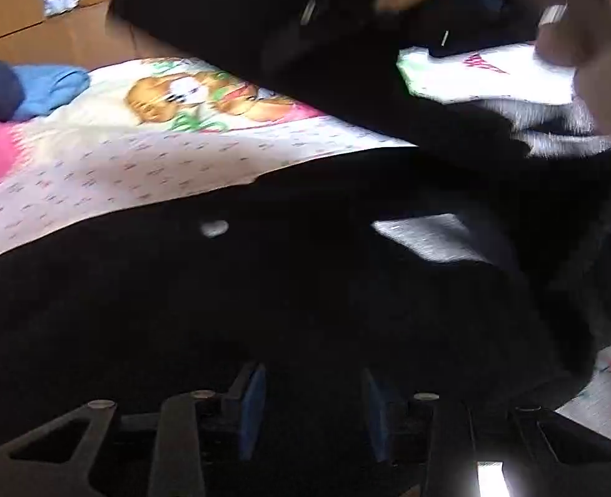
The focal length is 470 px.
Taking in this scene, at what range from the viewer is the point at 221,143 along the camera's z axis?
472 mm

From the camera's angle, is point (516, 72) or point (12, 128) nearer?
point (12, 128)

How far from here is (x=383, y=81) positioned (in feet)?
0.682

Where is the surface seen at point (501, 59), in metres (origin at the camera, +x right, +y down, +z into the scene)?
(0.385, -0.378, 0.815)

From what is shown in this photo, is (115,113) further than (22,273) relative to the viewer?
Yes

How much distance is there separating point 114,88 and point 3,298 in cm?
65.2

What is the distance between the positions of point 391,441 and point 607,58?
0.114 meters

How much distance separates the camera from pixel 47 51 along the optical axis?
1.863 meters

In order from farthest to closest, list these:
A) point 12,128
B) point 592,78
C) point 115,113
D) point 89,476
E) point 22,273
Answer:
point 115,113, point 12,128, point 22,273, point 592,78, point 89,476

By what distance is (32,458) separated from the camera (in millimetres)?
70

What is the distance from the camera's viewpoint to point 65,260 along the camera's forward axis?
0.265m

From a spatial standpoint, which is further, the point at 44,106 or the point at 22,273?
the point at 44,106

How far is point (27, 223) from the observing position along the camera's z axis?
15.84 inches

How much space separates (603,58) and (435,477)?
11.5 cm

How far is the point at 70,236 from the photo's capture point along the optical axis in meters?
0.286

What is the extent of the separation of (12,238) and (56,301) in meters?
0.198

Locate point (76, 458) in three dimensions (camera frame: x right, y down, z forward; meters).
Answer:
(-0.040, 0.036, 0.068)

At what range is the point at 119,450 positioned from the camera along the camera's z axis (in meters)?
0.082

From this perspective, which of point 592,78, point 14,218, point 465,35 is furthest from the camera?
point 14,218

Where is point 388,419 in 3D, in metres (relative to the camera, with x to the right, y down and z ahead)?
(0.019, 0.039, 0.100)

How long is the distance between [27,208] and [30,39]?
6.466 feet

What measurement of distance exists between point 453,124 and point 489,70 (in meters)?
0.629

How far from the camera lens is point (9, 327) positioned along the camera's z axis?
22.2cm
